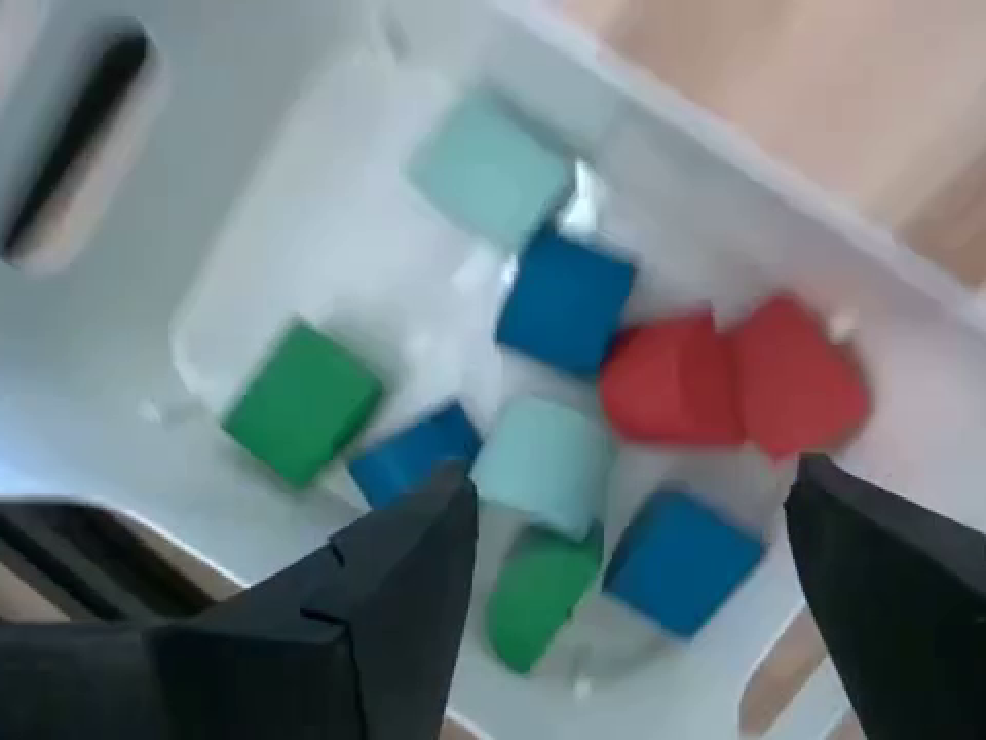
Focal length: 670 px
How far apart are the fingertips and the smaller teal block @ (491, 173) (cm)? Answer in JSON.
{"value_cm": 11.3}
How far apart are the fingertips and the red block @ (666, 377) (cm)? Answer in JSON.
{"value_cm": 6.4}
How far apart are the fingertips and the dark blue block @ (391, 469) (cm)? Answer in JSON.
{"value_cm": 9.7}
